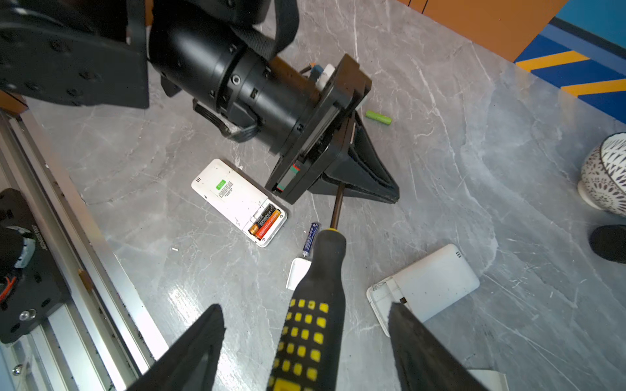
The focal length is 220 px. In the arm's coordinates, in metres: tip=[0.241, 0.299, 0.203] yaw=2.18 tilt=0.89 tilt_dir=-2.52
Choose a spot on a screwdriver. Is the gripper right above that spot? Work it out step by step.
Screwdriver: at (305, 365)
Spot straight below the gripper: (303, 314)
Offset right in the image ≈ 0.001 m
Offset up in the image ≈ -0.015 m
Image right, in the arm's axes = (cos(yaw), sin(yaw)) = (cos(2.18), sin(2.18)) = (-0.572, 0.820)
Image up, in the arm's axes = (-sin(yaw), cos(yaw)) = (-0.820, -0.572)
Move = offset right · image right + offset up · image up = 0.001 · (-0.572, 0.820) + (-0.015) · (-0.820, -0.572) = (0.012, 0.009) m
Goal = tip + move = (0.241, 0.299) + (0.012, 0.009) = (0.253, 0.308) m
Distance to move = √(0.012² + 0.009²) = 0.015 m
Lined up (within 0.02 m)? 0.015 < 0.02, so yes
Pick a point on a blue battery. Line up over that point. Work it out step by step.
Blue battery: at (307, 242)
Spot straight below the gripper: (303, 314)
Offset right in the image ≈ 0.002 m
Offset up in the image ≈ 0.068 m
Image right, in the arm's axes = (cos(yaw), sin(yaw)) = (cos(2.18), sin(2.18)) = (-0.572, 0.820)
Image up, in the arm's axes = (-sin(yaw), cos(yaw)) = (-0.820, -0.572)
Move = offset right · image right + offset up · image up = 0.002 · (-0.572, 0.820) + 0.068 · (-0.820, -0.572) = (-0.057, -0.037) m
Goal = tip + move = (0.241, 0.299) + (-0.057, -0.037) = (0.184, 0.262) m
Distance to move = √((-0.057)² + (-0.037)²) = 0.068 m
Lined up to begin with (within 0.02 m)? 0.068 ≥ 0.02, so no
